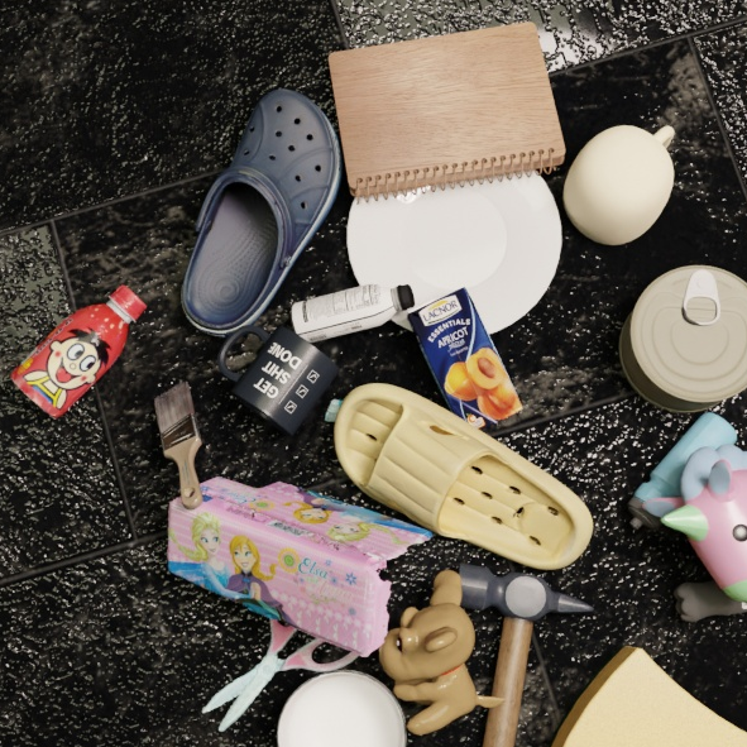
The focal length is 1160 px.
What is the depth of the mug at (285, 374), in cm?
109.0
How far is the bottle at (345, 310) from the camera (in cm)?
110.2
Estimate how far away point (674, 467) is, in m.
1.064
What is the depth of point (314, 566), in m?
1.004
